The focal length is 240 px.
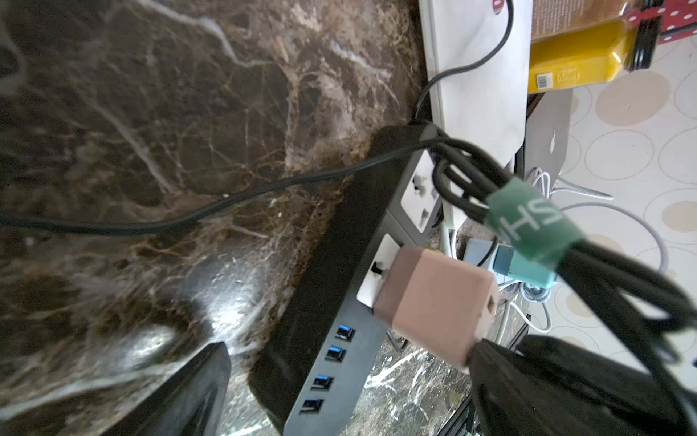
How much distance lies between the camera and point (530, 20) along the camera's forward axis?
10.07 inches

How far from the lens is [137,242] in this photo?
8.2 cm

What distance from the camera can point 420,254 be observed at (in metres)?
0.122

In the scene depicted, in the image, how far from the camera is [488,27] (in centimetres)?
19.2

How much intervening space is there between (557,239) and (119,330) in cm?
13.8

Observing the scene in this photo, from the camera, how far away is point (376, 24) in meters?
0.136

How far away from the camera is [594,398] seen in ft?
0.230

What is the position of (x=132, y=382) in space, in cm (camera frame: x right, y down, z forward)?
(-7.6, 5.6, 8.7)

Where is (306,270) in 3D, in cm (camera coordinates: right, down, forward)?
(-2.1, 2.6, 13.1)

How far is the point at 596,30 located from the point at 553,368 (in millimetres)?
341

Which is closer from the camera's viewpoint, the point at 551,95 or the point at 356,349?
the point at 356,349

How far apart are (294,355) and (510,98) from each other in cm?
29.4

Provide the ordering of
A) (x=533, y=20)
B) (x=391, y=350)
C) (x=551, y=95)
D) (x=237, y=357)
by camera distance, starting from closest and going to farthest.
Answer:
(x=237, y=357) < (x=391, y=350) < (x=533, y=20) < (x=551, y=95)

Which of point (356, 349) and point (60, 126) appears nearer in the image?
point (60, 126)

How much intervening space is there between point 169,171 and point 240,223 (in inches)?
1.21

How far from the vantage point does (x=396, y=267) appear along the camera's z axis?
0.126m

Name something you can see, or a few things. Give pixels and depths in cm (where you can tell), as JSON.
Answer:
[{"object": "pink-brown charger", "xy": [434, 313], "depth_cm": 10.7}, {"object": "marble tabletop", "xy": [151, 112], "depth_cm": 7.9}, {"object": "bundled black cable", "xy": [610, 298]}, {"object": "black power strip", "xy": [339, 245], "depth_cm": 12.6}]

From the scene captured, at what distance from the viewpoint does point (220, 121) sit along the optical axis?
0.093 m
